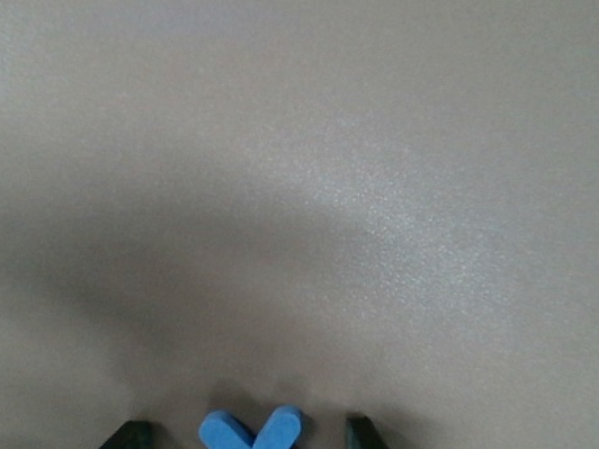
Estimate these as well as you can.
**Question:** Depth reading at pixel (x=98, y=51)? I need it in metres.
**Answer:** 0.146 m.

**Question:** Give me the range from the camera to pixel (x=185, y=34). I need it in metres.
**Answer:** 0.148 m.

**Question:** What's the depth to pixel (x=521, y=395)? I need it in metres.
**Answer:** 0.150 m.

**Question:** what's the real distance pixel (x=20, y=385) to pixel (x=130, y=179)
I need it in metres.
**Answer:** 0.069 m.

